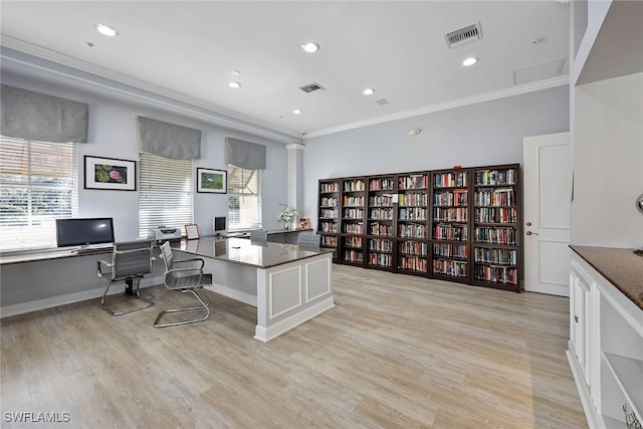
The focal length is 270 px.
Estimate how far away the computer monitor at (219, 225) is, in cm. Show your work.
Opposite edges: (220, 216), (220, 235)
Real size: about 36.1 cm
Size in pixels = 235 - 216 = 19 px
Depth = focal length * real size / size in pixels = 270 * 36.1 / 19 = 513.0 cm
